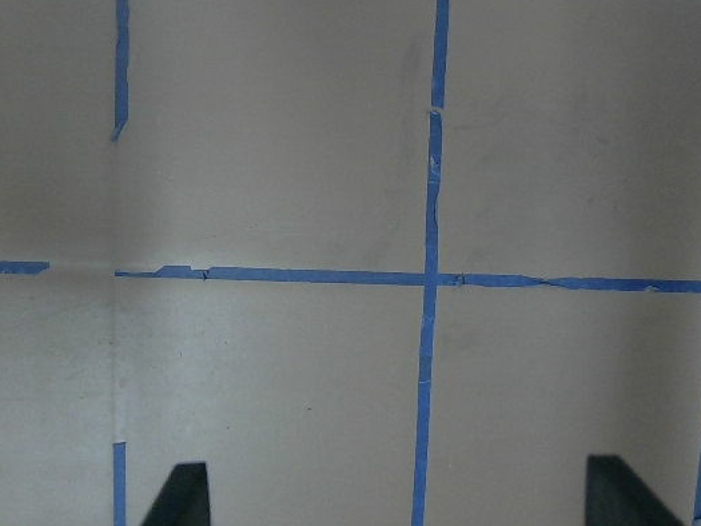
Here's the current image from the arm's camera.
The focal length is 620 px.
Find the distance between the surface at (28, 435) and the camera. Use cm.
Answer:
approx. 50.6 cm
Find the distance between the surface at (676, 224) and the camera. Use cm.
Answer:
approx. 49.3 cm
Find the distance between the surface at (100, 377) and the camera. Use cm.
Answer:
approx. 50.1 cm
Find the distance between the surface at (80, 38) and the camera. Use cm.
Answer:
approx. 46.7 cm
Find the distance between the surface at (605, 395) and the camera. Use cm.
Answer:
approx. 51.0 cm
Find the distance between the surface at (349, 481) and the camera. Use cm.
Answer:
approx. 51.6 cm
